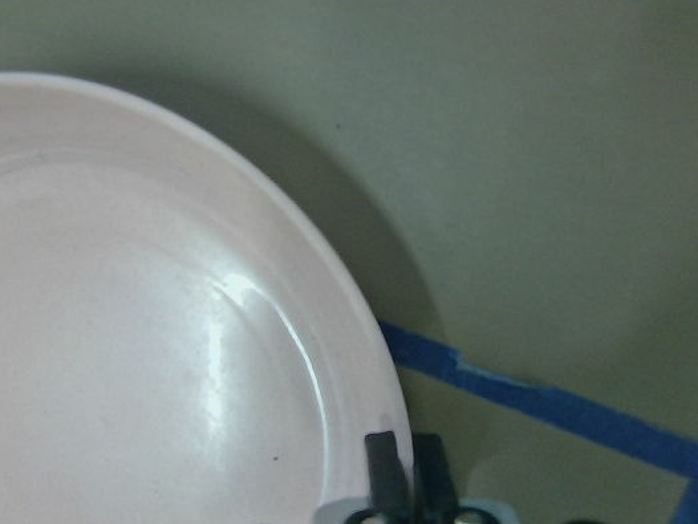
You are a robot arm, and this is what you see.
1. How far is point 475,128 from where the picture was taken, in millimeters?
141 mm
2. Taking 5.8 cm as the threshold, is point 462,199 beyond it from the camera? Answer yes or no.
yes
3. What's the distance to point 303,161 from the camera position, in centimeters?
15.6 cm
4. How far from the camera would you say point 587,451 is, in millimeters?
150 mm
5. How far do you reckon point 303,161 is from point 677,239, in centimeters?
8.9 cm
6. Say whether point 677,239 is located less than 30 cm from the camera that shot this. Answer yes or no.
yes
